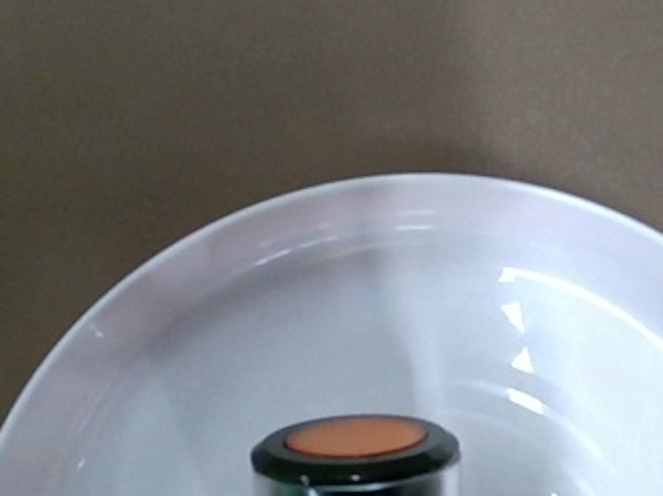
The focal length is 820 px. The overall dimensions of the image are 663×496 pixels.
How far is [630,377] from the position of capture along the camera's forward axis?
165mm

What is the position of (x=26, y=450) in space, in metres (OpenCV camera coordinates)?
(-0.061, 0.041, 0.167)

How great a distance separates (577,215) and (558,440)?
49 mm

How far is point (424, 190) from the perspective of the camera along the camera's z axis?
160 millimetres

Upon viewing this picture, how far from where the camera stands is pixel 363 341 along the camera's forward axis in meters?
0.17

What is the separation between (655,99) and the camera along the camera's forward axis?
17.0 centimetres

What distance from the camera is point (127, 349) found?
0.552ft

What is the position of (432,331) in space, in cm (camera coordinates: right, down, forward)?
(2.1, 1.7, 16.8)

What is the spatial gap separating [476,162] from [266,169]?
0.145 feet

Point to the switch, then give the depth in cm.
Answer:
[356, 488], 11.9 cm

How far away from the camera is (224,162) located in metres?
0.18

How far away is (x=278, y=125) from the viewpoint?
0.577 ft

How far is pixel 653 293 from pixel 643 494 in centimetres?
4.4

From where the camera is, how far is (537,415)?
0.549ft
